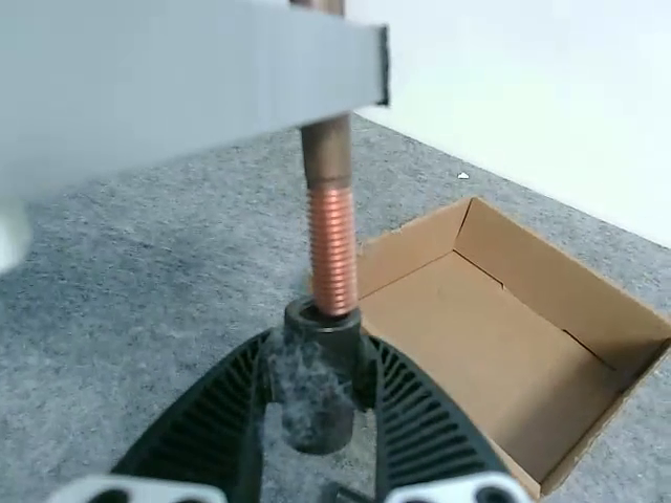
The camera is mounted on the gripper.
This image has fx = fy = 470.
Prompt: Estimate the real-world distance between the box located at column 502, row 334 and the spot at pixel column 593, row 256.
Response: around 5.5 in

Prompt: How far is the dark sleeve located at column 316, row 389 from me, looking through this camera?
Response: around 4.1 in

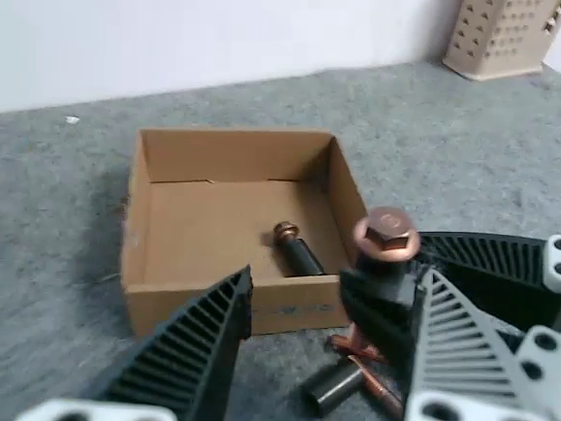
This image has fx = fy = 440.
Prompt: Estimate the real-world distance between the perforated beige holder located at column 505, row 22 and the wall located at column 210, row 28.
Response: around 14.2 in

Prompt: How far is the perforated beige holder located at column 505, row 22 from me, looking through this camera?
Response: around 21.2 in

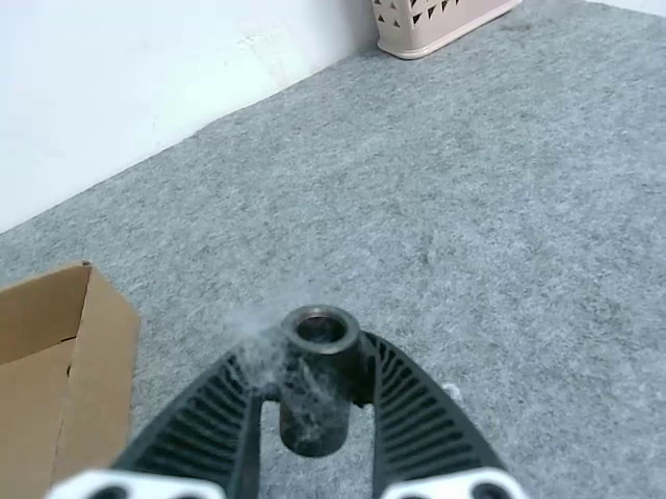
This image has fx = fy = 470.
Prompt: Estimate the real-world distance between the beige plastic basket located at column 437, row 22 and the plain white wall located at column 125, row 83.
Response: around 10.8 in

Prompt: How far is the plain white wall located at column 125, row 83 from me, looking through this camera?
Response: around 15.4 in

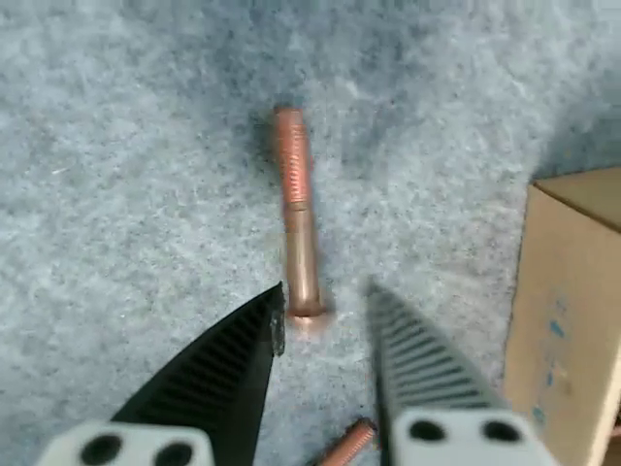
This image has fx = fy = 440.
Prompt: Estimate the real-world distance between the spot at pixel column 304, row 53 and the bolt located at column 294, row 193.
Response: around 1.6 in

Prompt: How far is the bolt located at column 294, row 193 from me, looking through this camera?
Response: around 5.5 in

